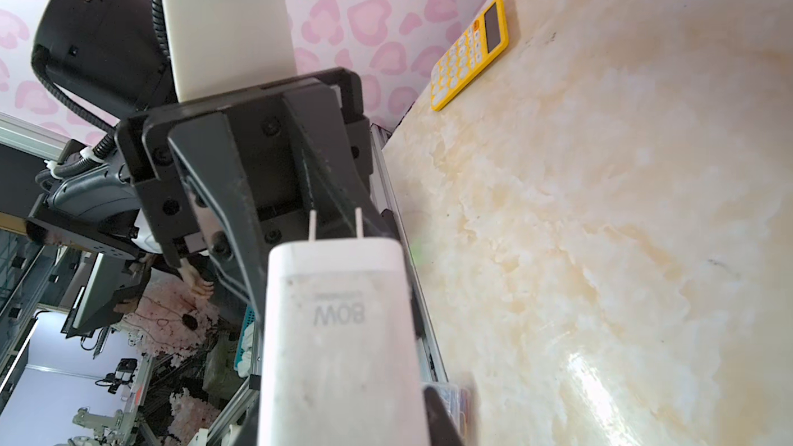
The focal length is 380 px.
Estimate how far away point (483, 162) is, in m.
0.439
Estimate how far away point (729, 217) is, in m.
0.232
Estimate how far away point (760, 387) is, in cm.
19.9
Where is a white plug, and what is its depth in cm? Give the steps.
Pixel: (336, 326)
Edge pixels: (262, 373), (418, 370)
Size in the image = sqrt((418 - 262)**2 + (373 - 370)**2) = 156 px
Real size ~ 2.9 cm
Depth = focal length * real size / size in the image = 380 * 2.9 / 156 = 7.1 cm
